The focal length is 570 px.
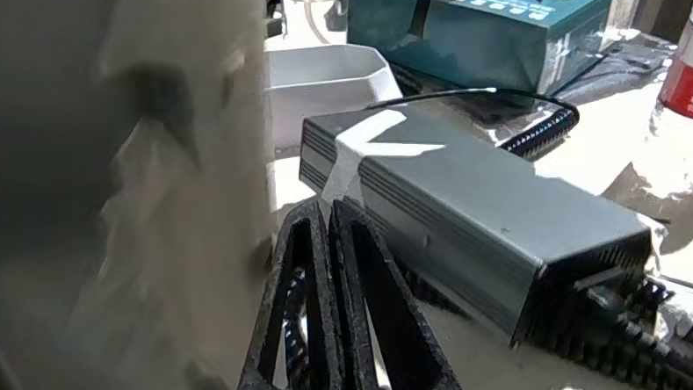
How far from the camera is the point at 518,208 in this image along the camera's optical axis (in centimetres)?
33.5

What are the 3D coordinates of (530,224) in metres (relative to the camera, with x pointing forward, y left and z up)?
(0.321, -0.098, -0.017)

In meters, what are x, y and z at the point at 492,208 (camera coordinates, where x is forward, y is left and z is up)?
(0.332, -0.081, -0.008)

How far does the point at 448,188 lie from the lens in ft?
1.134

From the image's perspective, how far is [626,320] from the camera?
30.0 centimetres

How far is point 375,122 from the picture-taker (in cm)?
42.9

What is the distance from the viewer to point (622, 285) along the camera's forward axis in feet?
1.071

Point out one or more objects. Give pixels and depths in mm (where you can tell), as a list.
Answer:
- teal tissue box [496,16]
- grey power brick [470,217]: 321 mm

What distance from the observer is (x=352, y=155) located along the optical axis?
0.386 meters

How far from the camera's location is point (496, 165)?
1.249 feet

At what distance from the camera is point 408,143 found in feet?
1.304
